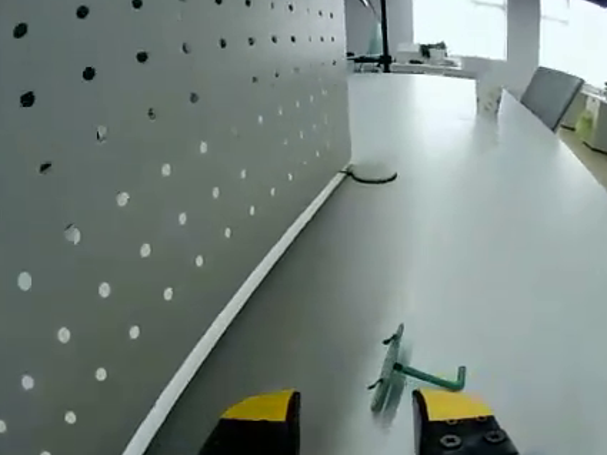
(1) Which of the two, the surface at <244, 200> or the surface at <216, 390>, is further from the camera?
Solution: surface at <244, 200>
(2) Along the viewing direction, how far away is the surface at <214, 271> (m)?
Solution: 0.164
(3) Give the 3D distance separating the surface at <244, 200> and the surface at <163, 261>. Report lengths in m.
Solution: 0.068
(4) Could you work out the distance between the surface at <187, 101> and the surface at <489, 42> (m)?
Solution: 5.918
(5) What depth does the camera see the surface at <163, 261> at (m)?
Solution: 0.129
